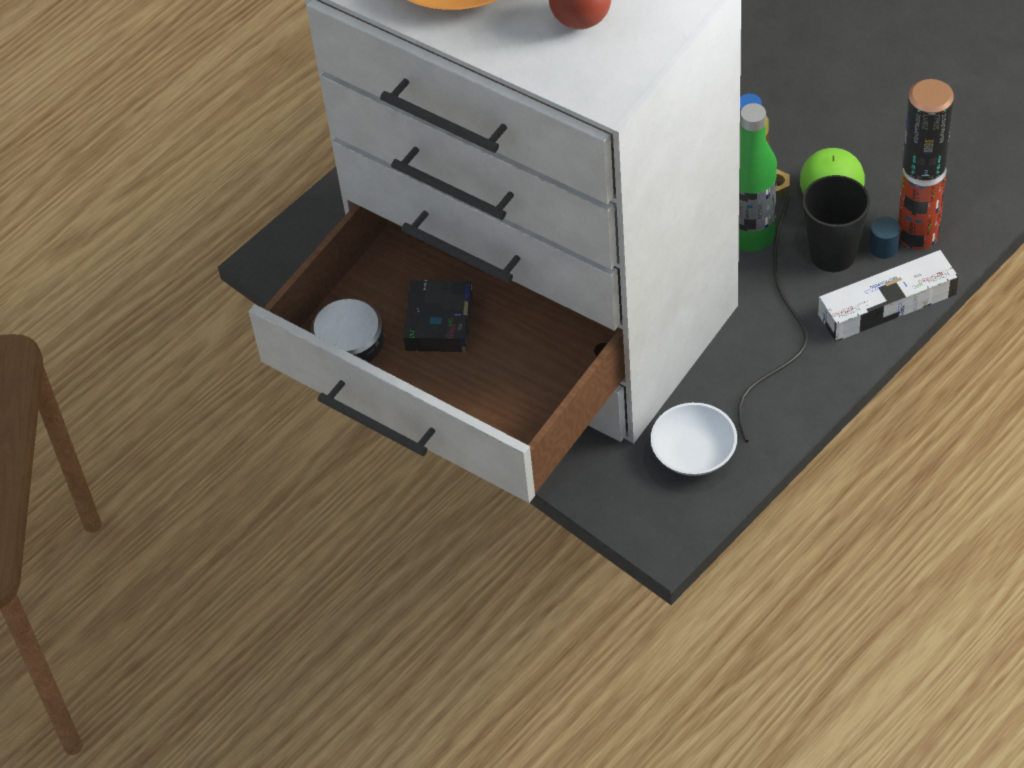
The z-distance from the camera to the can at (x=351, y=327) is 2.99 meters.
The box at (x=887, y=295) has a width of 0.06 meters.
The length of the box at (x=887, y=295) is about 0.18 meters.
The depth of the box at (x=887, y=295) is 3.11 meters.
